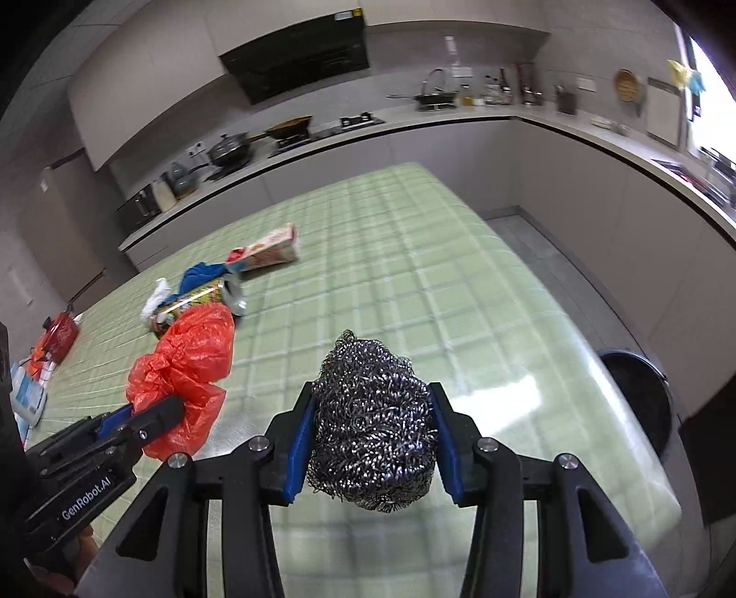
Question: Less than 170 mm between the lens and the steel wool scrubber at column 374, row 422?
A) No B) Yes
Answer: B

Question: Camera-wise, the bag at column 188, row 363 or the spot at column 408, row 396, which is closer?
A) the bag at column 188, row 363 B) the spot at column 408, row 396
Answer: B

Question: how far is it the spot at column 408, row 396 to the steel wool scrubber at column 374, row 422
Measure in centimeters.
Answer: 1.6 cm

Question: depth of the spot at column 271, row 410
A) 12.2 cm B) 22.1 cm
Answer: B

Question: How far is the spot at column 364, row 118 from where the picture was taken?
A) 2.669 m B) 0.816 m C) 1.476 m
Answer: C

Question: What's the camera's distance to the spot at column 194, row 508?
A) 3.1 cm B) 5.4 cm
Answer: B

